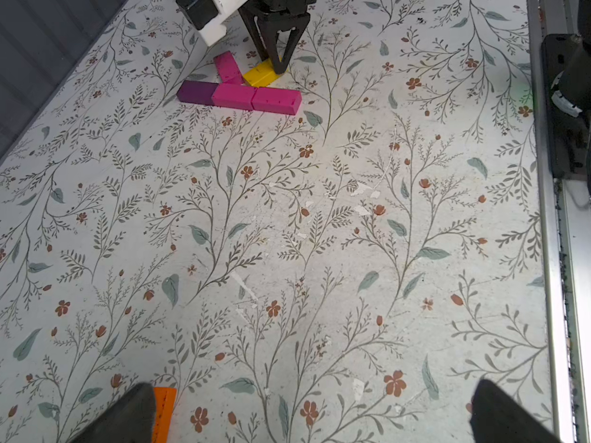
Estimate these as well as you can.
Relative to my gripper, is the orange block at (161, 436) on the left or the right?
left
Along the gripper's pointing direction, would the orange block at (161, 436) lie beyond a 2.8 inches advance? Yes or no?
yes
